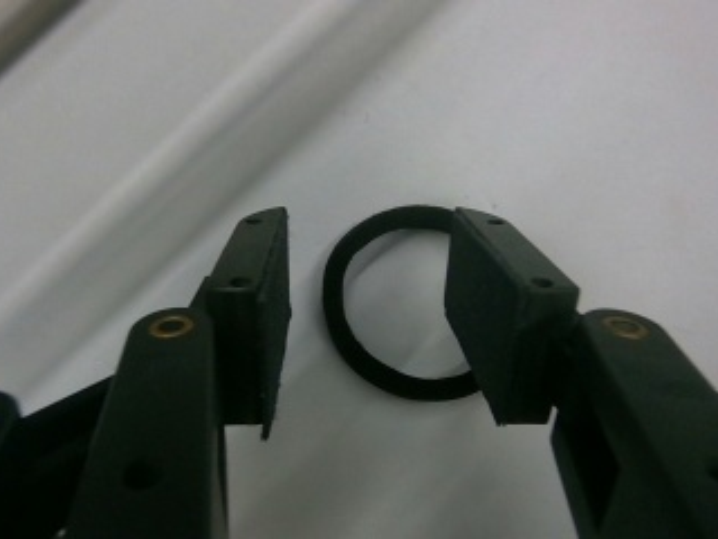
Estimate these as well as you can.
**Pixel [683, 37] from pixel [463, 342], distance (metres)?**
0.102 metres

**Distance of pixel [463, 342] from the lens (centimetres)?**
10.0 centimetres

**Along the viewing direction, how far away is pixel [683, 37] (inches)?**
5.1 inches

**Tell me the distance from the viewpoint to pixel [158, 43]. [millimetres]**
131 millimetres

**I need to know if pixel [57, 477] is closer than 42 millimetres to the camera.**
no

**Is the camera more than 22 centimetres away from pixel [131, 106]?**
no

